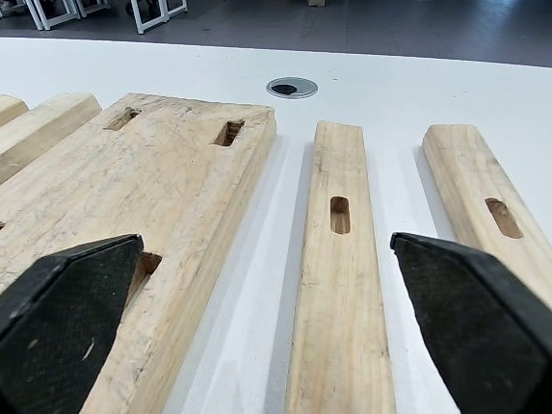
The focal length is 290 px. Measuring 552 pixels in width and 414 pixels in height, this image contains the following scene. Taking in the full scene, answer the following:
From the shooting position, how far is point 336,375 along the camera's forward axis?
10.1 centimetres

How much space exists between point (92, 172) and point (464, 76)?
0.411 meters

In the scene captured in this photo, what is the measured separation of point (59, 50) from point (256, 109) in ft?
1.288

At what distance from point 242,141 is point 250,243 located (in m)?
0.078

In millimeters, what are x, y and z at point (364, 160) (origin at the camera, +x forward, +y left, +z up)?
(203, -60, 32)

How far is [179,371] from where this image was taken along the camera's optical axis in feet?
0.398

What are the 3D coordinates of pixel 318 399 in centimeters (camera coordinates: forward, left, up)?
(9.5, -1.4, -6.5)

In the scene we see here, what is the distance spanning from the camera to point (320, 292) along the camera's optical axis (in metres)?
0.126

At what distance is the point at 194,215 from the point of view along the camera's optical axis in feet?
0.509

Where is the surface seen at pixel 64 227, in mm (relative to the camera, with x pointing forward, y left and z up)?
(146, 107, -11)

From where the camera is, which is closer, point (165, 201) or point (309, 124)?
point (165, 201)

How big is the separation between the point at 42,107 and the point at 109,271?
26.0 centimetres

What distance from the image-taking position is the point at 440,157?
0.697 feet

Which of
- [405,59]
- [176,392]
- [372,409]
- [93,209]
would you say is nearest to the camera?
[372,409]

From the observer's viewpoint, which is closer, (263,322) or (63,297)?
(63,297)

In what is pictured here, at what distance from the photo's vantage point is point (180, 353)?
12.1 cm

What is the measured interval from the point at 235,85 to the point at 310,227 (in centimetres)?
25.5

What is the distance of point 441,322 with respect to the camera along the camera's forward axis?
0.231ft

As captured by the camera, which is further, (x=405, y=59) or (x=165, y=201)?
(x=405, y=59)

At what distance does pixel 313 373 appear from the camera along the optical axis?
0.101 m

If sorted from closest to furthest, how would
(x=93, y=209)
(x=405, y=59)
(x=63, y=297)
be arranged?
1. (x=63, y=297)
2. (x=93, y=209)
3. (x=405, y=59)

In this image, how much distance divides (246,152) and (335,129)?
0.077 meters

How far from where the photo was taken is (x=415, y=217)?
0.630 feet
